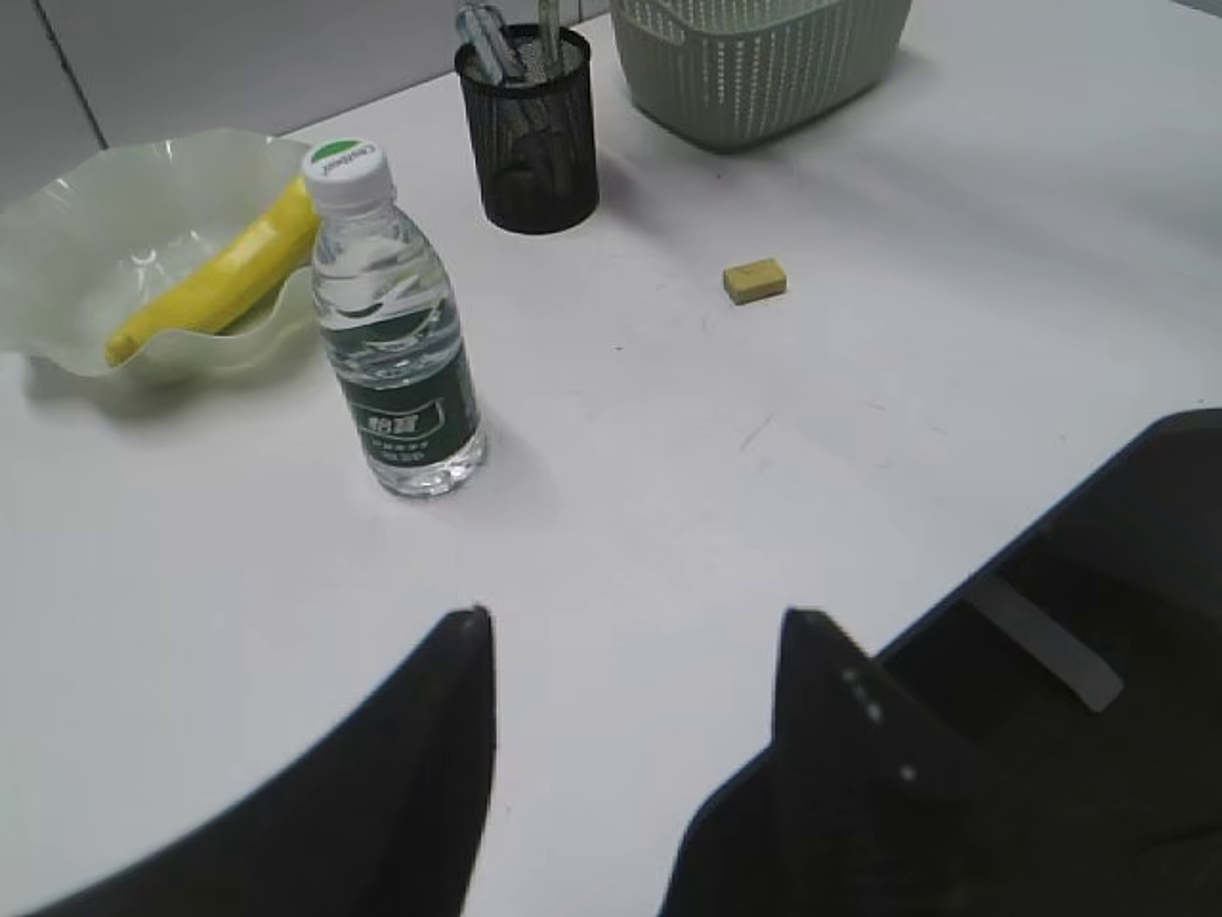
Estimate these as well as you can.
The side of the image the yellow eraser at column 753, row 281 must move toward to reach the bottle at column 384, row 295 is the left.
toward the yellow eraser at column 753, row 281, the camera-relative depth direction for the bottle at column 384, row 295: farther
